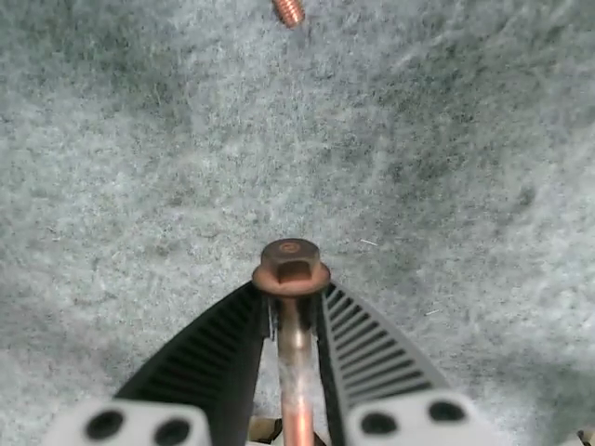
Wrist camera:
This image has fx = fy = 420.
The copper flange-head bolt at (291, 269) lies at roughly 11.3 centimetres from the camera.
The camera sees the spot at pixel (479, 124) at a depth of 18.1 centimetres.
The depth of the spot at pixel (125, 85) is 18.0 centimetres.
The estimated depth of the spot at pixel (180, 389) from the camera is 8.4 centimetres.
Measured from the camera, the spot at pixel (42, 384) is 26.4 centimetres away.
